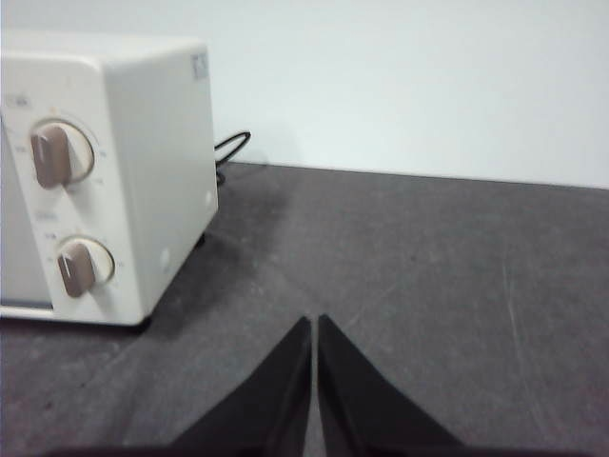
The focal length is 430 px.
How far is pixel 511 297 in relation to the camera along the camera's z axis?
40.6 cm

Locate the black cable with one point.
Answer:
[234,150]

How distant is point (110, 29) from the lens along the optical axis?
66.1 centimetres

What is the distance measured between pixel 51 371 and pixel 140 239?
4.47 inches

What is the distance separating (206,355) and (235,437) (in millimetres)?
266

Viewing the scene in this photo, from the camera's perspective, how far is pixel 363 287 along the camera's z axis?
410 millimetres

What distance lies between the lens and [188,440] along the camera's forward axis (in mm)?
68

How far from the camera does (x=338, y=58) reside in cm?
65.0

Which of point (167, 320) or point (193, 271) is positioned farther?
point (193, 271)

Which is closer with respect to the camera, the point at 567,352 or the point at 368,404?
the point at 368,404

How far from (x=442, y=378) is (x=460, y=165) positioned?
18.52 inches

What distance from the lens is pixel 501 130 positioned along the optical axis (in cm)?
67.4

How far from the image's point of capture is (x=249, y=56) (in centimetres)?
66.0

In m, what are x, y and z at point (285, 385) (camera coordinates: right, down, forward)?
(-0.005, 0.031, 0.084)

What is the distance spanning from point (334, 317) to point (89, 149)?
225mm

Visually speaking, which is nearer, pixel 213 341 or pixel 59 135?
pixel 59 135

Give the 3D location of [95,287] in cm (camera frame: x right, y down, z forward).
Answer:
(-14.5, 4.0, 28.9)

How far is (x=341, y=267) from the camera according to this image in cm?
44.1
